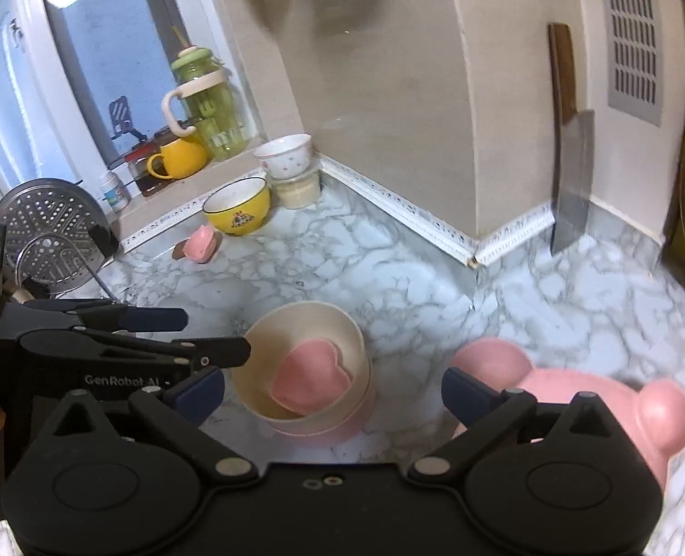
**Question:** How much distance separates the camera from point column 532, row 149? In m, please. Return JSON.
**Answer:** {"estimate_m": 0.308}

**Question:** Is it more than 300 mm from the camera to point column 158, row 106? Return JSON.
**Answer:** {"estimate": true}

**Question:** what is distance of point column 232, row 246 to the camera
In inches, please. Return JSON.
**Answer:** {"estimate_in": 23.6}

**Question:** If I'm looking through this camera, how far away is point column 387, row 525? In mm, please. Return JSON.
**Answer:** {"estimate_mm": 42}

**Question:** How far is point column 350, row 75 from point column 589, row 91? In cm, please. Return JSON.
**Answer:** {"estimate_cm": 32.3}

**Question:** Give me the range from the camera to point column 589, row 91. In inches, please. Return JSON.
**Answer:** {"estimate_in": 11.8}

